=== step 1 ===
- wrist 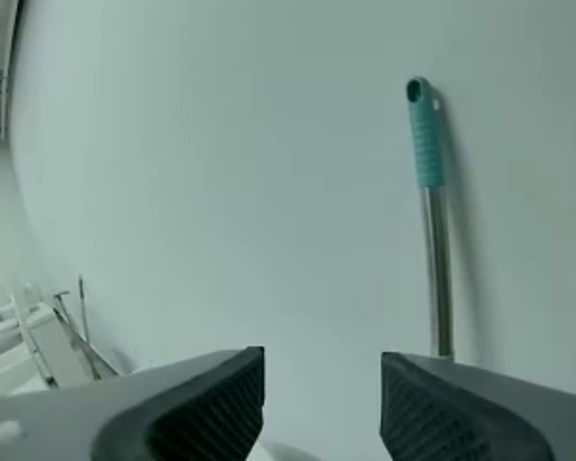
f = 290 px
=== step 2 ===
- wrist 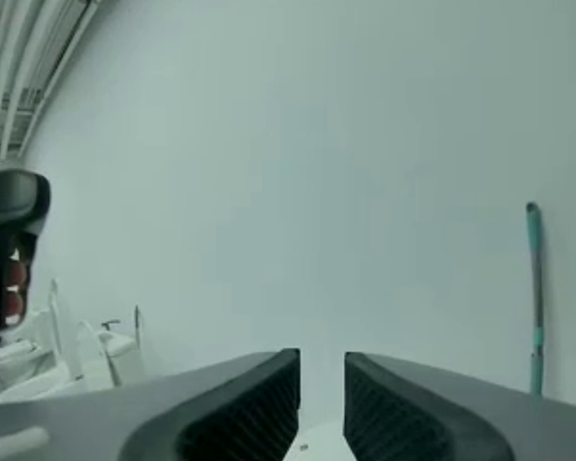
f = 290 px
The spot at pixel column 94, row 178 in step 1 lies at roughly 78 centimeters from the camera.
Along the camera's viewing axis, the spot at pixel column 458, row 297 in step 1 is 24 centimeters out.
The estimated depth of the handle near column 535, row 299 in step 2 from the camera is 45 centimeters.
